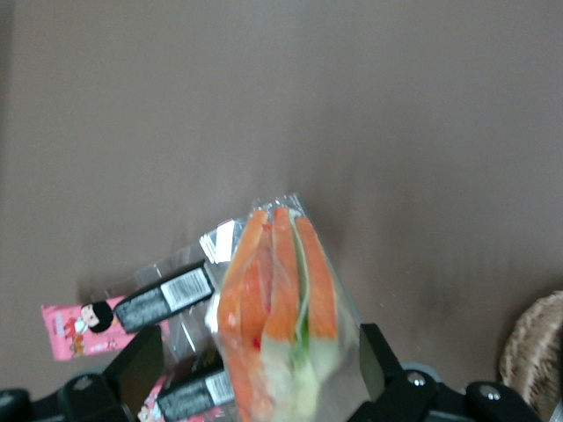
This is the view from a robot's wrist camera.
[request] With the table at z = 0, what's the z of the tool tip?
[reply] Roughly 23.4 cm.
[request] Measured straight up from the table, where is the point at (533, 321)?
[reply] Roughly 3.2 cm.
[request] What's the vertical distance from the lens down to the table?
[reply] Roughly 38.9 cm.
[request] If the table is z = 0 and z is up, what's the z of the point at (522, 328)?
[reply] Roughly 2.6 cm.
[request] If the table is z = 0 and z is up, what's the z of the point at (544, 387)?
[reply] Roughly 5.5 cm.
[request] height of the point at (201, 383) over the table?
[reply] Roughly 14.3 cm.
